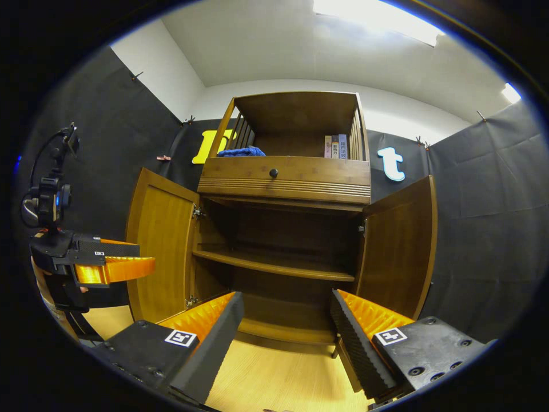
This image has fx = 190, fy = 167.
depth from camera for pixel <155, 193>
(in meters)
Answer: 0.389 m
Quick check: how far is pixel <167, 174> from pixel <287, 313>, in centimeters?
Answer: 119.2 cm
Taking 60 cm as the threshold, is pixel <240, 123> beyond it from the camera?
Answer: yes
